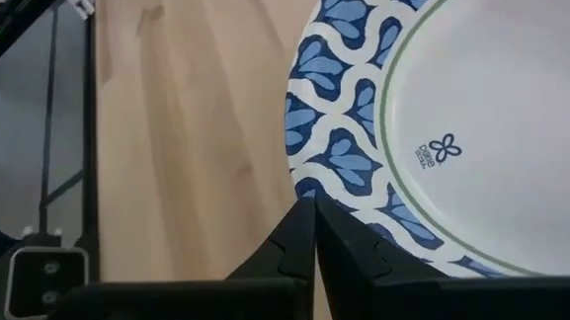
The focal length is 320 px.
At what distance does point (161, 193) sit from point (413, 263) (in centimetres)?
15.2

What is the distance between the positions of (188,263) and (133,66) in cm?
15.3

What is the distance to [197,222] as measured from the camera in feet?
0.543

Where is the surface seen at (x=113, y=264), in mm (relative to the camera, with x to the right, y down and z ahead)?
(-99, 60, 188)

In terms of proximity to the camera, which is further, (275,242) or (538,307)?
(275,242)

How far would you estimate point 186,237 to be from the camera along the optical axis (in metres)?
0.166

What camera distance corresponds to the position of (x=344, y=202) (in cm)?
12.8

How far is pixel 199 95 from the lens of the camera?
0.637 feet

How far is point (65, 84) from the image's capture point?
0.274m

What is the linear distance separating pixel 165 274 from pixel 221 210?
0.044 metres

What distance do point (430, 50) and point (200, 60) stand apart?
134mm

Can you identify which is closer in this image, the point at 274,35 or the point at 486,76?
the point at 486,76

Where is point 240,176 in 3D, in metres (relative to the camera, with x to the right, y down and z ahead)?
(-0.022, 0.008, 0.162)

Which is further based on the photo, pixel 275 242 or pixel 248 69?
pixel 248 69

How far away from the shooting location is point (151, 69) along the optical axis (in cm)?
22.3

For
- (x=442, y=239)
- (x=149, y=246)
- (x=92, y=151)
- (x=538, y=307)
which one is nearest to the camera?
(x=538, y=307)

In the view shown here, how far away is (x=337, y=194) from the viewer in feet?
0.422

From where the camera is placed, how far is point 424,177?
0.458 ft

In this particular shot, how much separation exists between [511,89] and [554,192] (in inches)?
1.77

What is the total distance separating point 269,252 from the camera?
0.068 metres

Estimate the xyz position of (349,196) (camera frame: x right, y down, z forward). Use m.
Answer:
(0.026, 0.015, 0.130)

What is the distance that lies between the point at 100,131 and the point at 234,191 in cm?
13.3

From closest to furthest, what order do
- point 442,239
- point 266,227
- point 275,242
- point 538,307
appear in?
1. point 538,307
2. point 275,242
3. point 442,239
4. point 266,227
